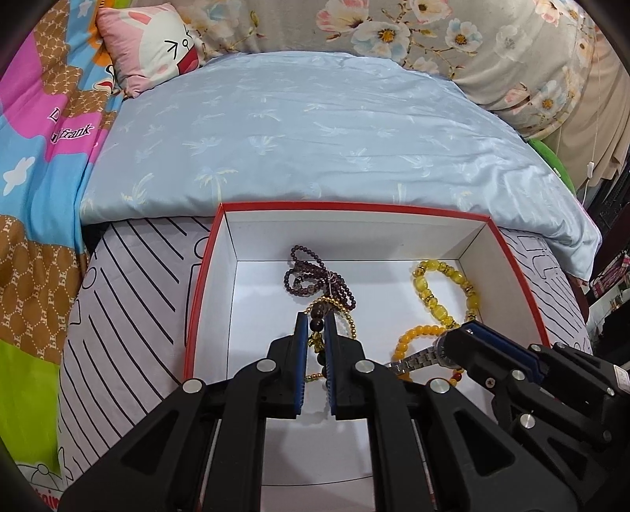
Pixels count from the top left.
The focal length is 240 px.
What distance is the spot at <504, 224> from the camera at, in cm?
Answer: 25.4 centimeters.
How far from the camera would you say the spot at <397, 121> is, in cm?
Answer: 35.1 centimeters.
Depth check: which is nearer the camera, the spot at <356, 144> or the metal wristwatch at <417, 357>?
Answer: The metal wristwatch at <417, 357>.
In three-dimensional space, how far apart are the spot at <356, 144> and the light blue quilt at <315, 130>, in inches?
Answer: 2.3 inches.
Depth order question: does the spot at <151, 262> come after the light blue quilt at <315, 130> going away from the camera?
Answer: No.
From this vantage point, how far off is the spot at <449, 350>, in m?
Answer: 0.109 meters.
